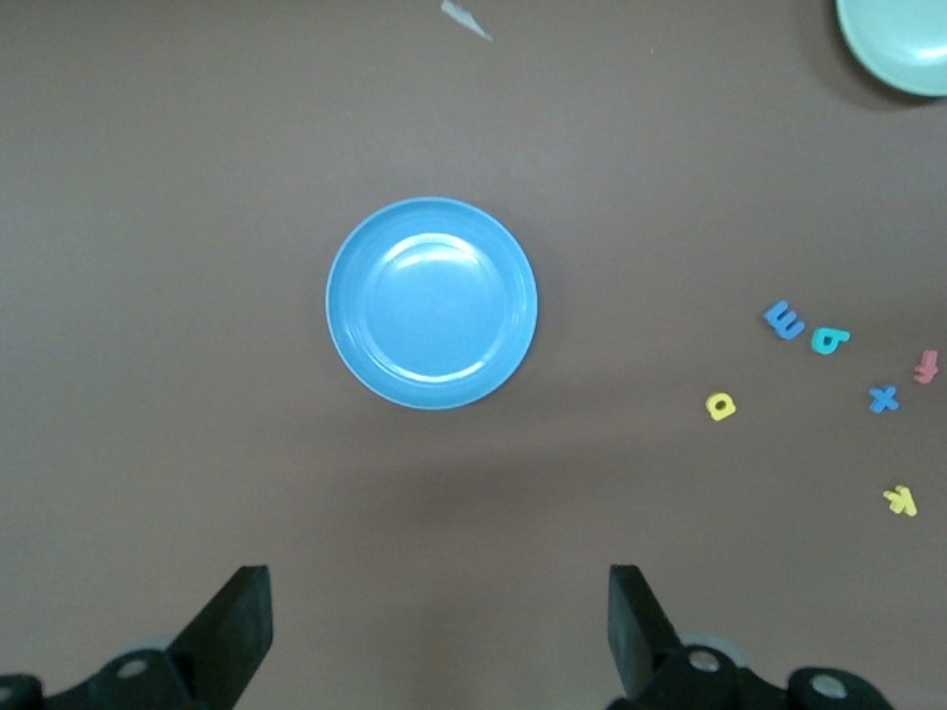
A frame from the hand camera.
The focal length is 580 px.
up/down move to align with the blue plate at (432, 299) (tool frame) = up 87 mm
the blue plate at (432, 299) offset from fingertips along pointing direction = 399 mm
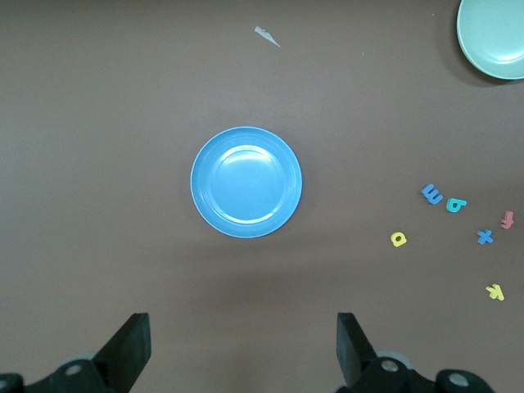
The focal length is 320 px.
up/down move to align with the blue plate at (246, 175) (tool frame) = up 70 mm
the blue plate at (246, 175) offset from fingertips along pointing direction = 424 mm
